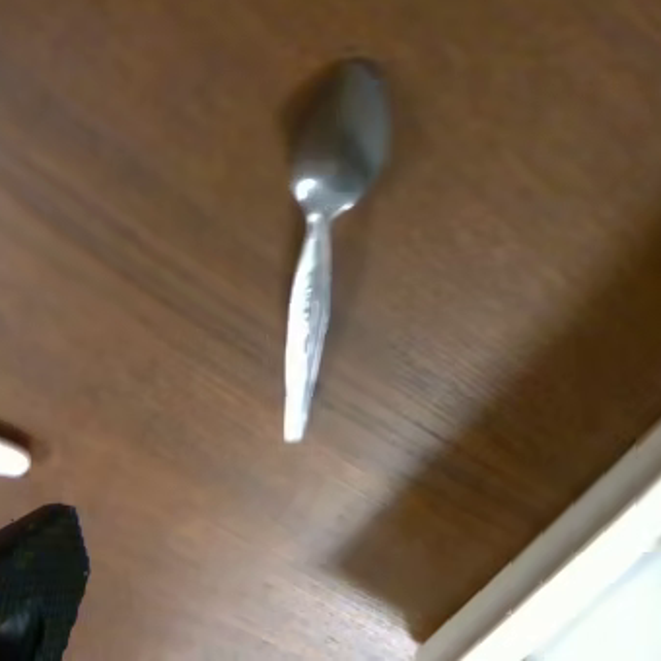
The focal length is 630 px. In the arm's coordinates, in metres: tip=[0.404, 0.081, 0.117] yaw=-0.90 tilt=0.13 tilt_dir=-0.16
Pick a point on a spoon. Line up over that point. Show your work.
Spoon: at (319, 234)
Going straight down, the gripper lands at: (350, 277)
Error right in the image: about -0.010 m
Error up in the image: about 0.016 m
Image right, in the arm's axes = (cos(yaw), sin(yaw)) = (cos(-0.90), sin(-0.90)) = (0.622, -0.783)
Image up, in the arm's axes = (-sin(yaw), cos(yaw)) = (0.783, 0.622)
Move = error right * image right + error up * image up = -0.010 * (0.622, -0.783) + 0.016 * (0.783, 0.622) = (0.006, 0.018) m
Target = tip + move = (0.404, 0.081) + (0.006, 0.018) = (0.410, 0.099) m
Length of the move = sqrt(0.006^2 + 0.018^2) = 0.019 m
Lined up before the move (within 0.02 m)? 0.019 < 0.02, so yes
